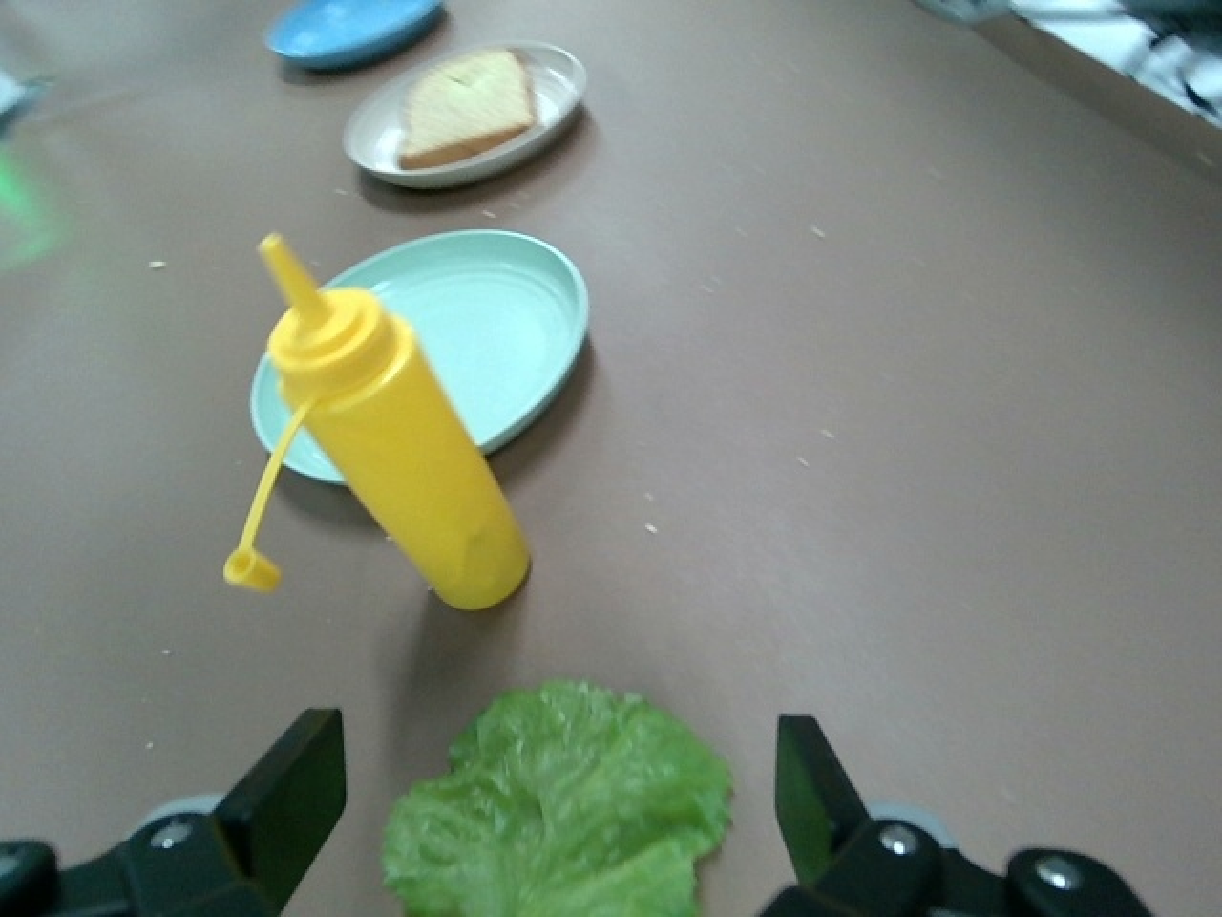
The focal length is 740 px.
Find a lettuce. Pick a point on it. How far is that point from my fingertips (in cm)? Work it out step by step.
Where the fingertips would meet: at (567, 731), depth ≈ 16.4 cm
Lettuce: at (579, 803), depth ≈ 25.7 cm
Ahead = object depth - fingertip depth = 25.7 - 16.4 = 9.3 cm
Right of the fingertips ≈ -0.2 cm
Down from the fingertips ≈ 6.0 cm
Straight-line distance = √(ahead² + right² + down²) = √(9.3² + (-0.2)² + 6.0²) = 11.1 cm
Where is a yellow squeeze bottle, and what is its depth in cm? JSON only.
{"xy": [358, 381], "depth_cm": 22.5}
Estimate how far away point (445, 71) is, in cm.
64.8
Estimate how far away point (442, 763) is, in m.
0.29
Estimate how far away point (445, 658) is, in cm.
31.8
